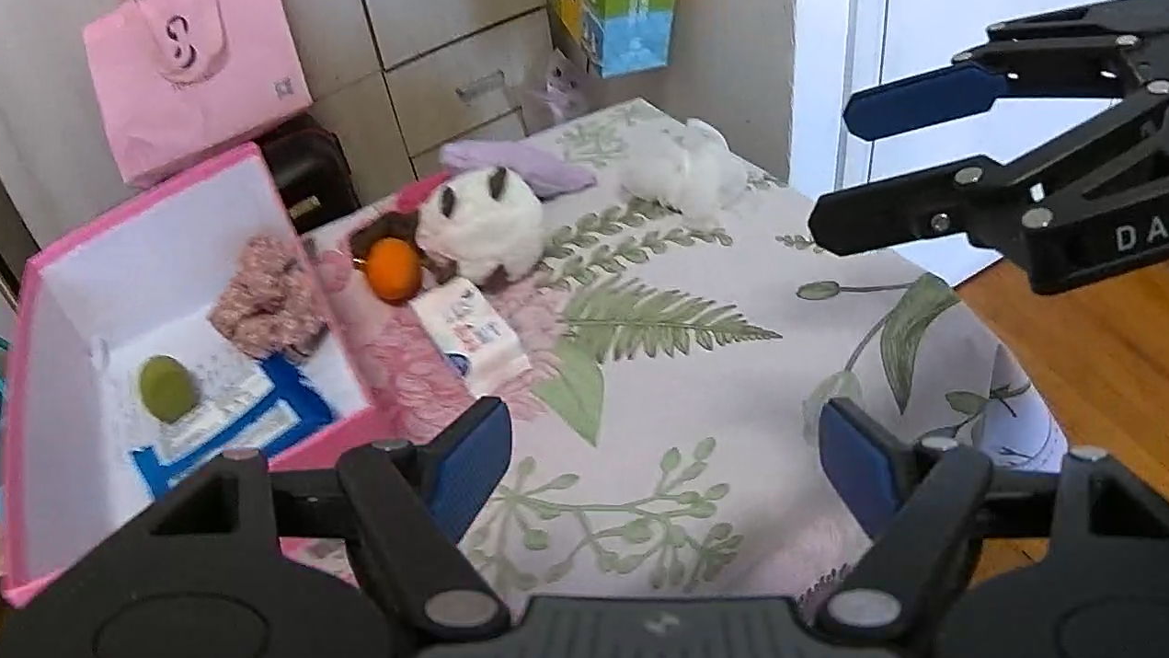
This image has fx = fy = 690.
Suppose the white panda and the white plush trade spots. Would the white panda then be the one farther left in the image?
No.
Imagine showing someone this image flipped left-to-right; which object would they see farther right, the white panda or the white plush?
The white panda.
